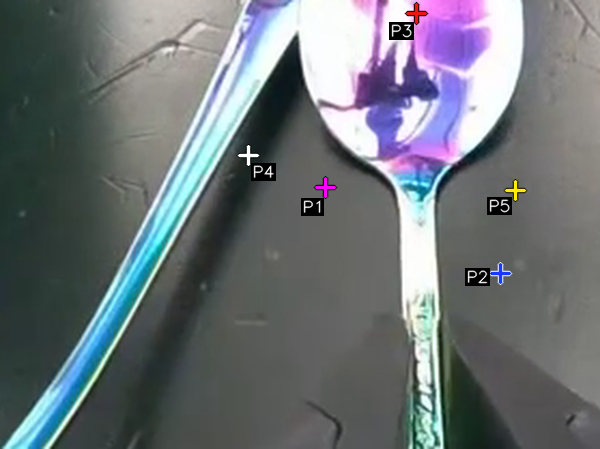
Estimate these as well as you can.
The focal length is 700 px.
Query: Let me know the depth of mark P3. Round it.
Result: ~12 centimeters
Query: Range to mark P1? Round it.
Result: ~12 centimeters
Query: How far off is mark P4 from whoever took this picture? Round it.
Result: ~12 centimeters
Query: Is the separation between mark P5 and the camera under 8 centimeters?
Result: no
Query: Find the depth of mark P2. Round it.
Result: ~10 centimeters
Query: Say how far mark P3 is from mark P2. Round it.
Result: ~5 centimeters
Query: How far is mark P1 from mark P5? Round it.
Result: ~3 centimeters
